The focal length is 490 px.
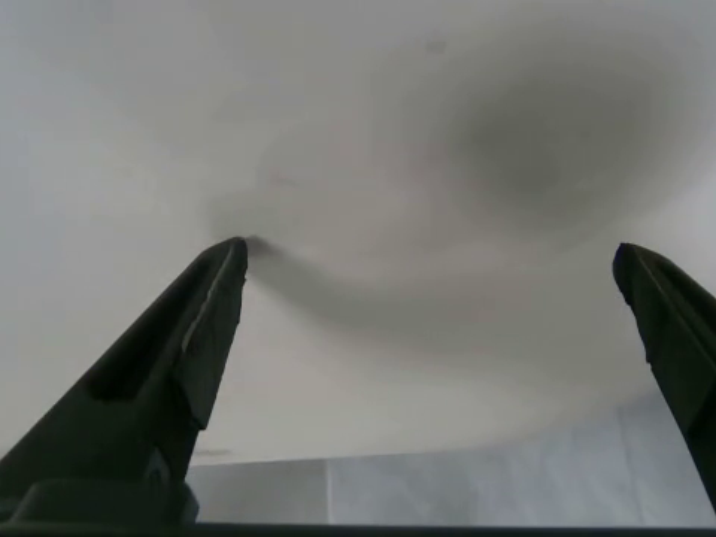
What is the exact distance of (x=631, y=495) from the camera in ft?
1.972

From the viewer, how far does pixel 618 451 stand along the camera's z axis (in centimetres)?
62.5

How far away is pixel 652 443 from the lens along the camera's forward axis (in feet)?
1.961

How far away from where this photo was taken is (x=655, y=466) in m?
0.589

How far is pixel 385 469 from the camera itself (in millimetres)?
903

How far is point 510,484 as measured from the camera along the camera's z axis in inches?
28.46

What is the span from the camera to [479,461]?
76.9 centimetres

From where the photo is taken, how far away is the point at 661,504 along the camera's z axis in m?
0.575

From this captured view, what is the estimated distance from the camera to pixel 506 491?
0.724 metres
